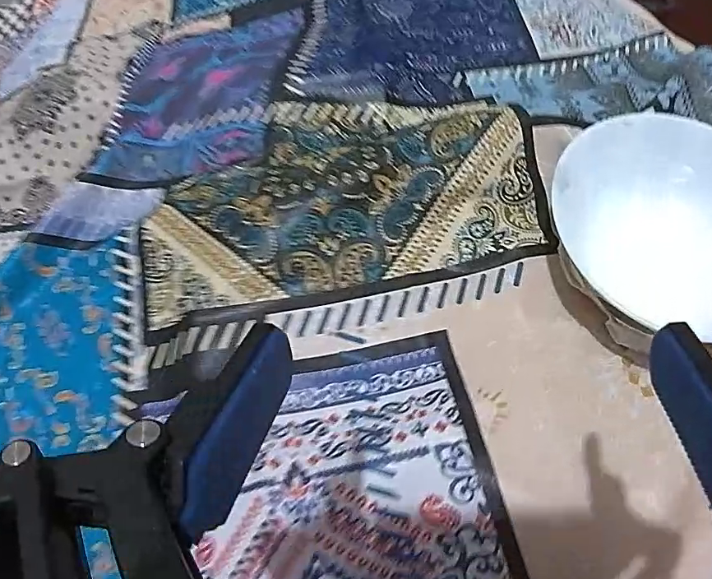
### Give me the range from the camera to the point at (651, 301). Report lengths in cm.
23.3 centimetres

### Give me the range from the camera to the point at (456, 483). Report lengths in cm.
20.1 centimetres

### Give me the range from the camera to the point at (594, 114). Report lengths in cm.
27.0 centimetres

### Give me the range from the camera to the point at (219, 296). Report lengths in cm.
26.2 centimetres

